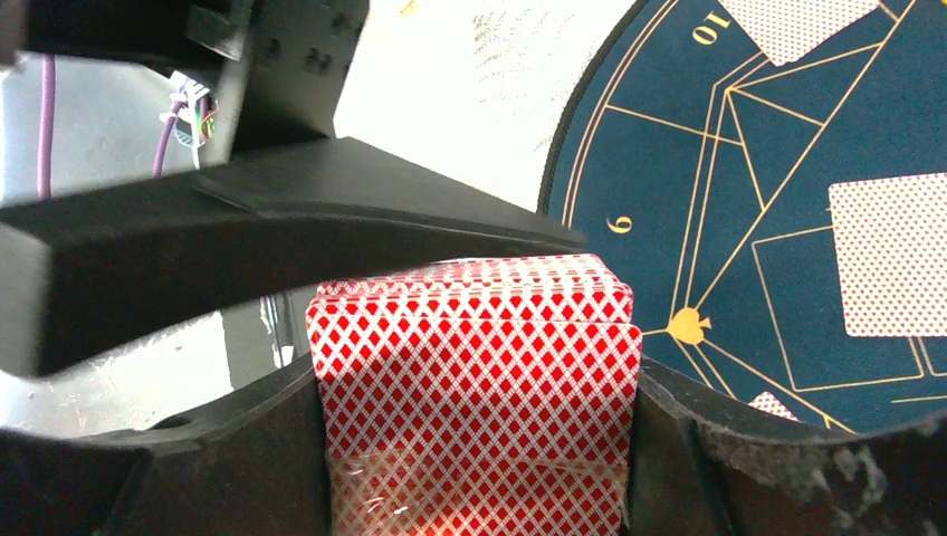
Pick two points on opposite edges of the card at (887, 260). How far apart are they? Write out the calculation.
Physical size ~ 8.9 cm
Edges: (887, 179), (887, 336)
Size in the image = 336 - 179 = 157 px
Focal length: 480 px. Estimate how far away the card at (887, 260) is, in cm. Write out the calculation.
Distance from the camera = focal length * physical size / size in the image = 480 * 8.9 / 157 = 27.2 cm
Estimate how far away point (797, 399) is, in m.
0.27
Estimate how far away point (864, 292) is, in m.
0.27
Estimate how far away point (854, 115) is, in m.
0.28
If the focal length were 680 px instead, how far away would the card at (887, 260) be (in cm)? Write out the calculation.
Distance from the camera = focal length * physical size / size in the image = 680 * 8.9 / 157 = 38.5 cm
